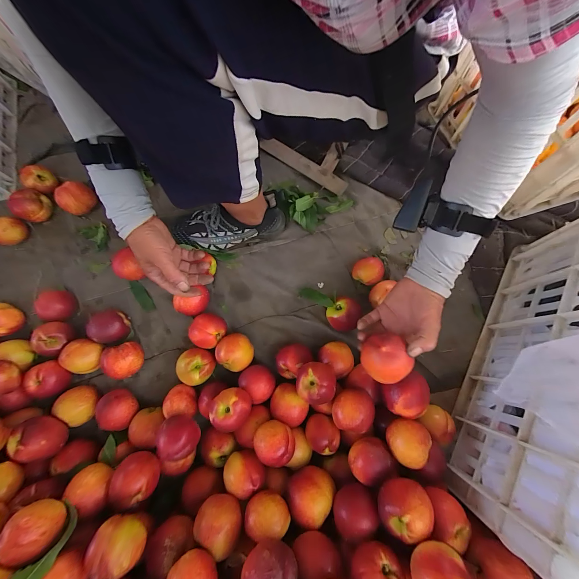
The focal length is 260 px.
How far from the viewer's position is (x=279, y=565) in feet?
0.94

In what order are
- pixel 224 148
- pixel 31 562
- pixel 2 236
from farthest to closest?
pixel 2 236, pixel 31 562, pixel 224 148

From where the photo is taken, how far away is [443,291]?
340 millimetres

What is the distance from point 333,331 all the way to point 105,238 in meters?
0.51

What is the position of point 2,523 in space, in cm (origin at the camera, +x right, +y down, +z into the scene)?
(-33.2, 27.1, 30.3)

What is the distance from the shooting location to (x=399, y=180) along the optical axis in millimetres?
579

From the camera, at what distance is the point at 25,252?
54.3 cm

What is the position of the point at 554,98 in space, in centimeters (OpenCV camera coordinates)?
(22.7, -16.3, 22.4)

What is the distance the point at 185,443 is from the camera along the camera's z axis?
376 mm

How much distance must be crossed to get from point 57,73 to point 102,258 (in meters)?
0.34

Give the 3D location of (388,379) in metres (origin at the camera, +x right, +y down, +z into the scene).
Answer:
(0.124, 0.113, 0.329)

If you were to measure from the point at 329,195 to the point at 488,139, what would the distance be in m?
0.34

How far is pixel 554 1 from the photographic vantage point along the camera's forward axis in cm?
12.5

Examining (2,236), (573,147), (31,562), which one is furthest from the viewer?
(2,236)

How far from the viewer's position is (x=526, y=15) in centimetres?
13.5

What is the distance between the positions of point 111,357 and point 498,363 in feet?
2.16

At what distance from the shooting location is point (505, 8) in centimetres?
13.1

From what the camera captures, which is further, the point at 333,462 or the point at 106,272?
the point at 106,272

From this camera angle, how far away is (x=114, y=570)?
28.4 centimetres

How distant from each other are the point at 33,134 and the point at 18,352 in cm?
50.1

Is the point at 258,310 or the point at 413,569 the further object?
the point at 258,310

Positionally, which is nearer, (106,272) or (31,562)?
(31,562)

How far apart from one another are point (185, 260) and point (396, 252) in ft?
1.36
